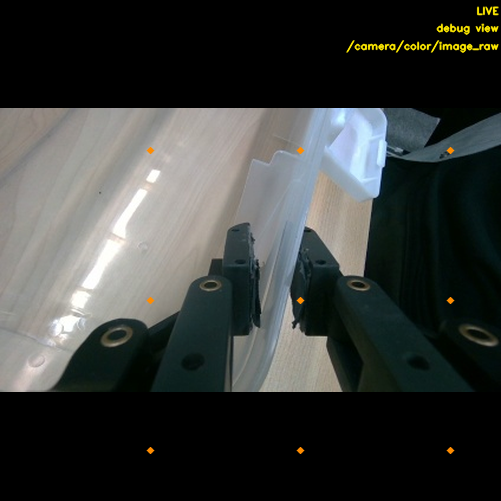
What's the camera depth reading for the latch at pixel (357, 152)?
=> That's 15.0 cm.
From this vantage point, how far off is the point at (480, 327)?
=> Estimated at 6.0 cm.
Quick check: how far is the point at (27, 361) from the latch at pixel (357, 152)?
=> About 21.7 cm, straight-line.
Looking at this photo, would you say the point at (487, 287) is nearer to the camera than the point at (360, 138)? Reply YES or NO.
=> NO
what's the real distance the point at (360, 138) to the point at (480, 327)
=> Roughly 13.0 cm in a straight line.
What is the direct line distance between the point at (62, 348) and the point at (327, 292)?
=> 14.9 cm
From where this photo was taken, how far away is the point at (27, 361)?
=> Roughly 13.7 cm.
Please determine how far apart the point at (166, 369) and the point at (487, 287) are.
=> About 22.8 cm, straight-line.
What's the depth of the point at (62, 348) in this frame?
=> That's 14.2 cm.
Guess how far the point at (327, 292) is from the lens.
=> 8.4 cm or so.
